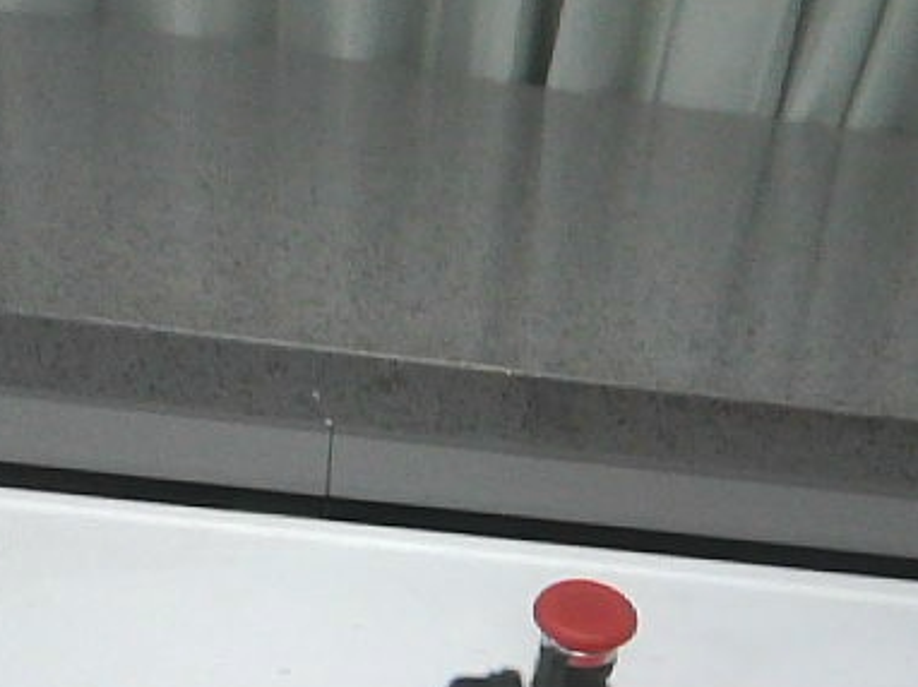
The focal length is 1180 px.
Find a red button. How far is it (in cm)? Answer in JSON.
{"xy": [587, 616], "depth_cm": 42.8}
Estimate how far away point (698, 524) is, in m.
0.610
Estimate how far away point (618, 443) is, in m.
0.569
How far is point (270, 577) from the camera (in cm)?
54.8
